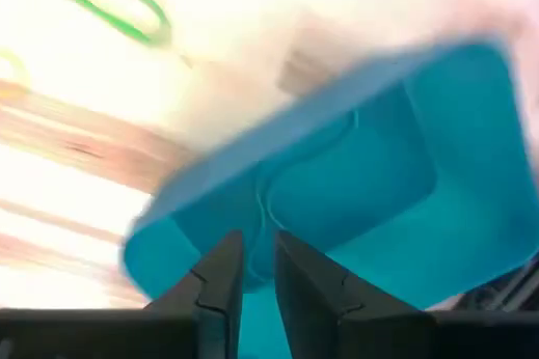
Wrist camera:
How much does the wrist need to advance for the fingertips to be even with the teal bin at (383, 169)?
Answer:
about 113 mm
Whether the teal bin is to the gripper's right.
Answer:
yes
